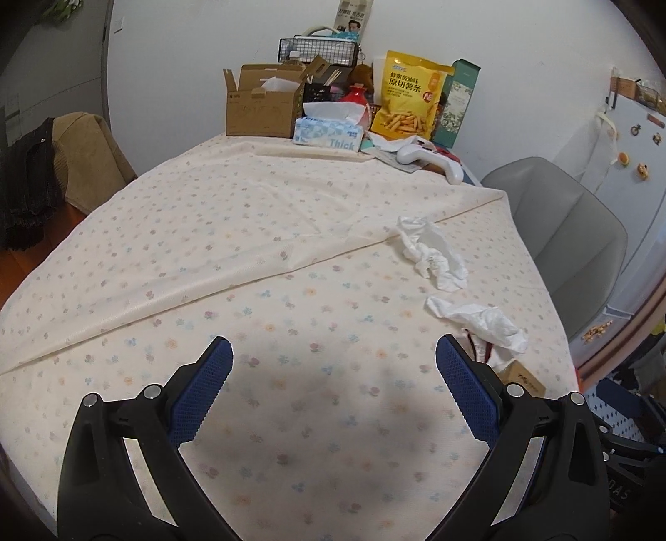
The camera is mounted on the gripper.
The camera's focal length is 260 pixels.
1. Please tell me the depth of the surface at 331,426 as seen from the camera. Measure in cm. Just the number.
14.6
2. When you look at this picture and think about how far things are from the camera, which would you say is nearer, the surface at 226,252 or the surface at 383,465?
surface at 383,465
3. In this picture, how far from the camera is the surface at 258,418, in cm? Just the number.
14.1
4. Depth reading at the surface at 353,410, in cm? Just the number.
15.6
